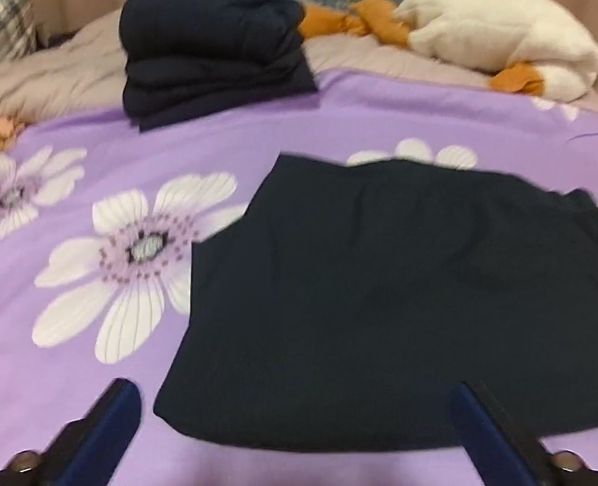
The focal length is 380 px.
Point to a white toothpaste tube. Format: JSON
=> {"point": null}
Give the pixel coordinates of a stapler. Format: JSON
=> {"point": null}
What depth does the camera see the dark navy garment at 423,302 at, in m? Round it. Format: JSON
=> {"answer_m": 0.28}
